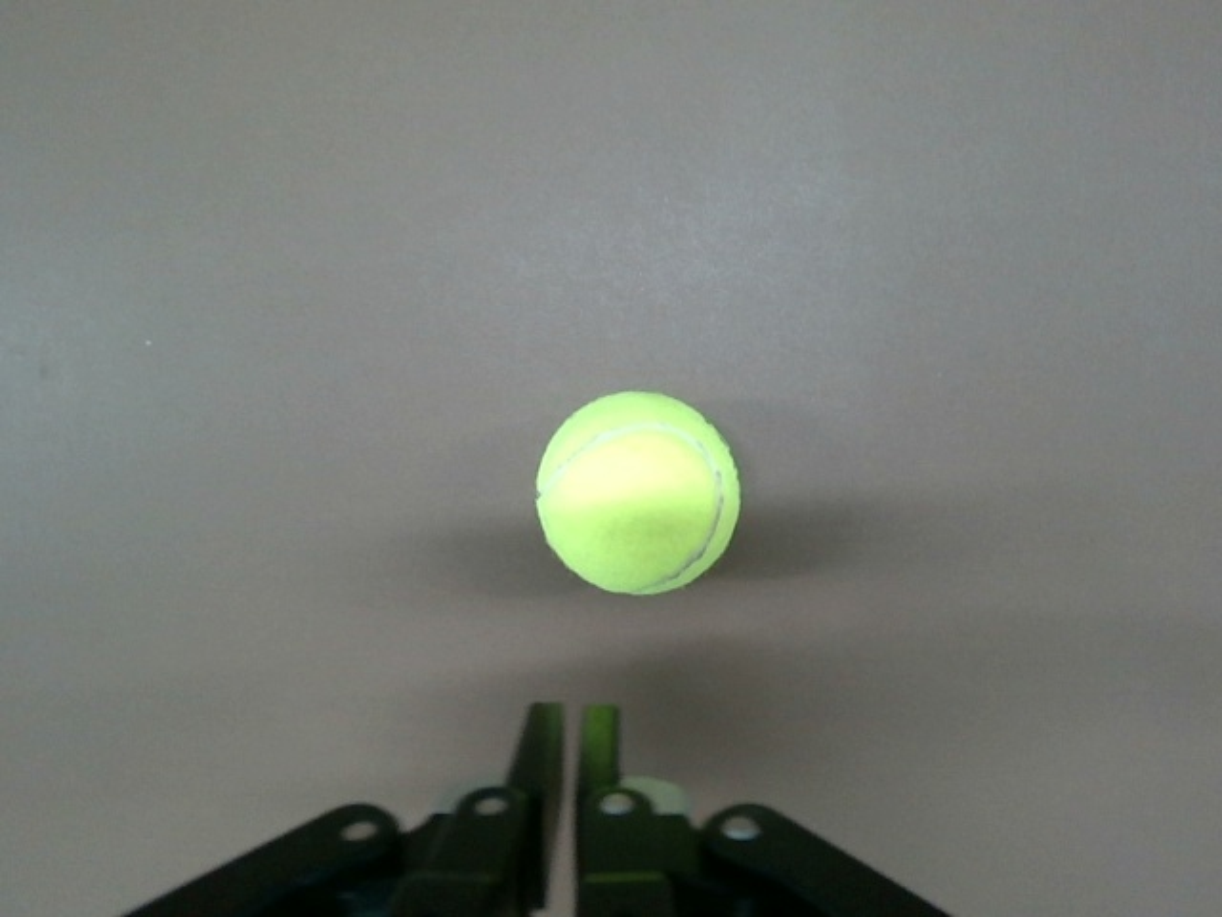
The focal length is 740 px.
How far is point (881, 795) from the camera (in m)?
0.28
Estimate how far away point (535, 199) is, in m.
0.27
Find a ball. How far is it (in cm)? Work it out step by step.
Pixel: (634, 491)
Edge pixels: (565, 422), (709, 566)
Span in pixels = √((709 − 565)² + (566 − 422)²) = 204 px
True span ≈ 6.4 cm
Depth = focal length × true span ÷ span in pixels = 740 × 6.4 ÷ 204 = 23.2 cm
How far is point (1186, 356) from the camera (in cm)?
25.2
